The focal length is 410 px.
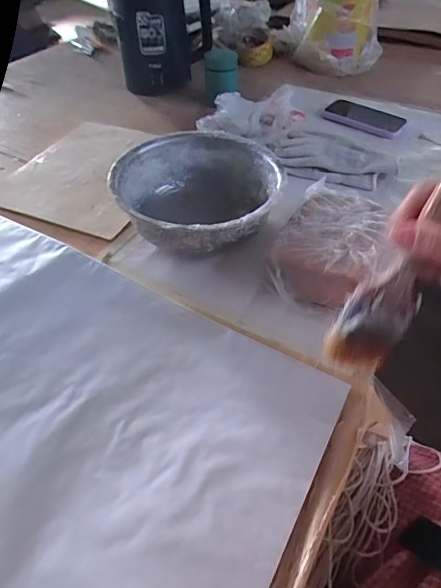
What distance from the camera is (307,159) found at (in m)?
0.64

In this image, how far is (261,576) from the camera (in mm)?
287

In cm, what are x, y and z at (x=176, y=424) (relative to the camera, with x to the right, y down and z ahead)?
(-4.0, 11.6, 36.7)

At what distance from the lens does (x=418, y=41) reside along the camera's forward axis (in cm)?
104.7

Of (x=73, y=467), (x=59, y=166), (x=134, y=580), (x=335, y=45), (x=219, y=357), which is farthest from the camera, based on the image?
(x=335, y=45)

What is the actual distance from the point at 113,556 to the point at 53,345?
0.20m

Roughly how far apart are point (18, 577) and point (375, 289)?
31.9 cm

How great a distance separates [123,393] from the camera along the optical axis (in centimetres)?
38.8

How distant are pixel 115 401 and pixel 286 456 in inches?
6.35

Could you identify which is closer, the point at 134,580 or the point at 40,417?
the point at 134,580

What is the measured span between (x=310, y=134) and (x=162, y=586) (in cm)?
64.4

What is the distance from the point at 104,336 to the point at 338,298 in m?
0.25

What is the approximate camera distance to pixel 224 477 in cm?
33.2

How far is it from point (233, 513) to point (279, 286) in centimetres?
23.5

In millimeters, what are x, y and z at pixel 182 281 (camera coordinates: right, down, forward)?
(-47, -15, 503)

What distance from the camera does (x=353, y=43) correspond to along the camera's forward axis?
931mm

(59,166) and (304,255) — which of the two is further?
(59,166)

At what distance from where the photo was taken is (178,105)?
0.85 metres

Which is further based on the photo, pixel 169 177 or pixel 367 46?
pixel 367 46

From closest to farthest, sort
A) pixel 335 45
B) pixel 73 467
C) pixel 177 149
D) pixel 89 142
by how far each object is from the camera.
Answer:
pixel 73 467, pixel 177 149, pixel 89 142, pixel 335 45

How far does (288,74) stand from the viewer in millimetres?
976

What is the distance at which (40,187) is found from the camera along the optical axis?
636 mm

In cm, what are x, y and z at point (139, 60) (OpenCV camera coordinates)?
(-17.3, -50.1, 85.6)
